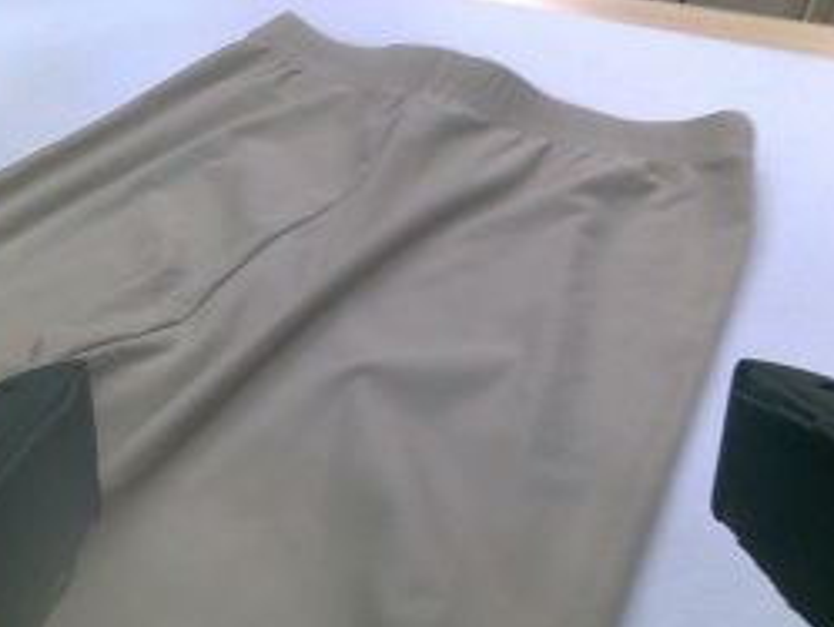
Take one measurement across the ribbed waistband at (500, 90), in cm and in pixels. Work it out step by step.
True span ≈ 2.6 cm
Edge pixels: (494, 120), (505, 68)
Span in pixels = √((505 − 494)² + (120 − 68)²) = 53 px
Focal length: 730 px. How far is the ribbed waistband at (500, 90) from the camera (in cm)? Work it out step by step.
Distance = focal length × true span / span in pixels = 730 × 2.6 / 53 = 35.8 cm
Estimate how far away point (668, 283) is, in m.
0.249
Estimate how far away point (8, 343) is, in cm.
24.9
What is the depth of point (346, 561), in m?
0.181
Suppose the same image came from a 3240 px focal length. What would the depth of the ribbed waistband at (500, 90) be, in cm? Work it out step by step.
Distance = focal length × true span / span in pixels = 3240 × 2.6 / 53 = 158.9 cm
